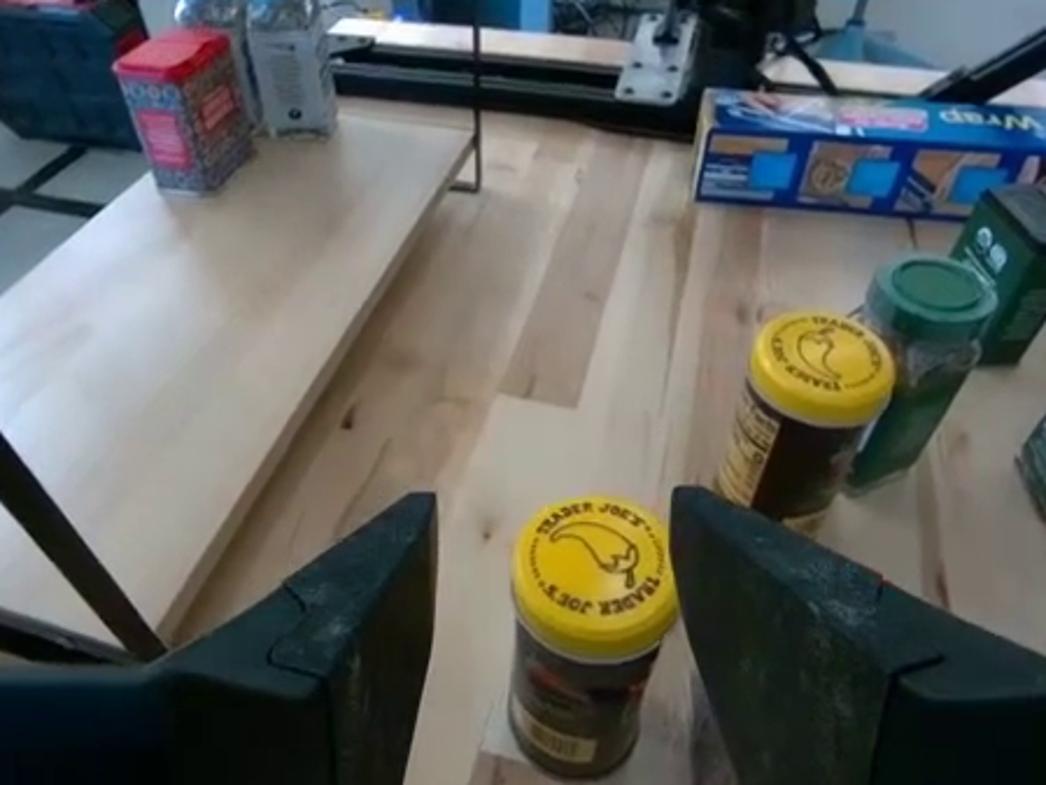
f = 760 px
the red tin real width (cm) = 7.6
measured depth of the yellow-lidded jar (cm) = 20.4
